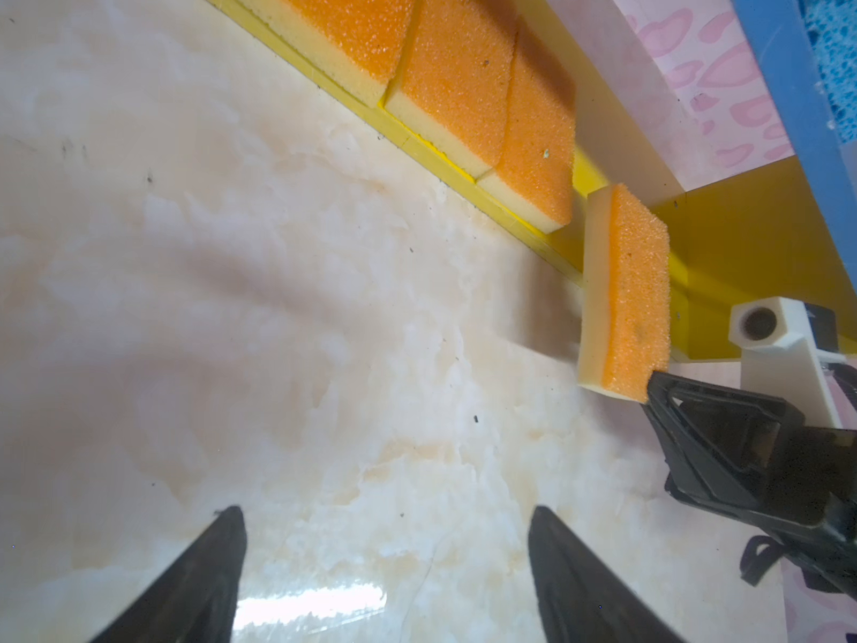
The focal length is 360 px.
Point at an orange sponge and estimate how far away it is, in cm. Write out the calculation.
Location: (624, 333)
Edges: (622, 397), (632, 194)
Apparent span = sqrt((632 - 622)**2 + (397 - 194)**2) = 203 px
Actual span ~ 12.7 cm
Depth = focal length * actual span / apparent span = 360 * 12.7 / 203 = 22.5 cm
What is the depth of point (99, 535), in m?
0.115
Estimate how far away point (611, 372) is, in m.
0.206
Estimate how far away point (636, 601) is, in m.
0.063
